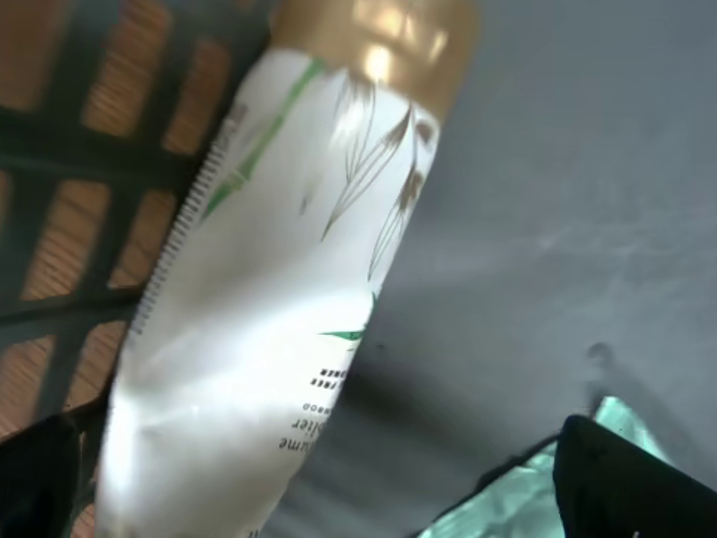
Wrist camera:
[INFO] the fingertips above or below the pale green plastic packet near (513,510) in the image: above
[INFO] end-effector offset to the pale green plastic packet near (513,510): right 5.9 centimetres, then down 5.2 centimetres, then forward 2.4 centimetres
